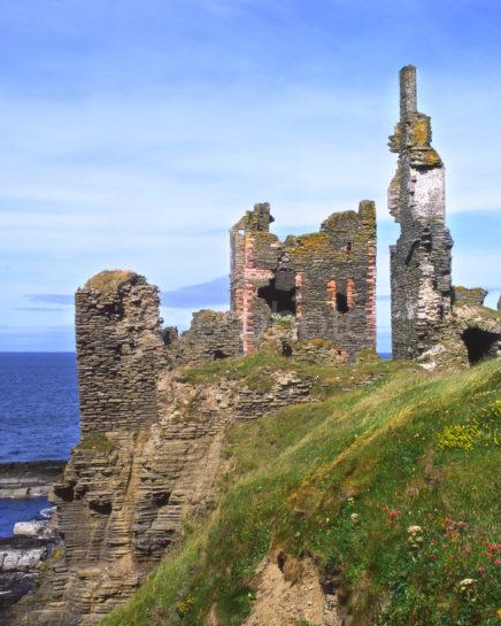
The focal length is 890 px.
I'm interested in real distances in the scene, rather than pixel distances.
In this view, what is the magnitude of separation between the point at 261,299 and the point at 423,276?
730cm

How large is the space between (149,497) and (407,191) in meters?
16.4

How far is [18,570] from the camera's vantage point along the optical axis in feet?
139

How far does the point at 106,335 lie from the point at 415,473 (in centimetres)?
1750

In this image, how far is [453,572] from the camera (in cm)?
1023

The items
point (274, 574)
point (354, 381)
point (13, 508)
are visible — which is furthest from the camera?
point (13, 508)

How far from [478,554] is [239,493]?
8.47 meters

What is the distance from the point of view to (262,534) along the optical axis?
15241 millimetres

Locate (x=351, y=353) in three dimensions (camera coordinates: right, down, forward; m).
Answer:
(4.15, 1.66, 36.66)

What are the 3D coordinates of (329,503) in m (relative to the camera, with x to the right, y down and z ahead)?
(1.23, 2.97, 13.80)

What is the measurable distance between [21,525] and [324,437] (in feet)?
116

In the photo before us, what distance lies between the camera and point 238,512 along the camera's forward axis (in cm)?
1692

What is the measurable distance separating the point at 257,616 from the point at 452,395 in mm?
5605

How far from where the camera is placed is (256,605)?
13.6 meters

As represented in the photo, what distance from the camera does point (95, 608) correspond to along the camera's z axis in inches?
990

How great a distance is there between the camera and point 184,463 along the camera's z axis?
24.1 meters

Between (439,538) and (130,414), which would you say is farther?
(130,414)

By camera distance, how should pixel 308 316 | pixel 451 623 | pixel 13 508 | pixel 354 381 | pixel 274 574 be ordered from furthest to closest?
pixel 13 508 → pixel 308 316 → pixel 354 381 → pixel 274 574 → pixel 451 623

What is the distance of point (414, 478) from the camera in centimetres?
1315

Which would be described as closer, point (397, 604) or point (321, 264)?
point (397, 604)

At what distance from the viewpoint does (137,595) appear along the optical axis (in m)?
18.9

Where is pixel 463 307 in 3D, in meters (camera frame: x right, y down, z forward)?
(8.00, -0.22, 33.31)

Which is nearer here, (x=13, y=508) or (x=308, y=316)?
(x=308, y=316)
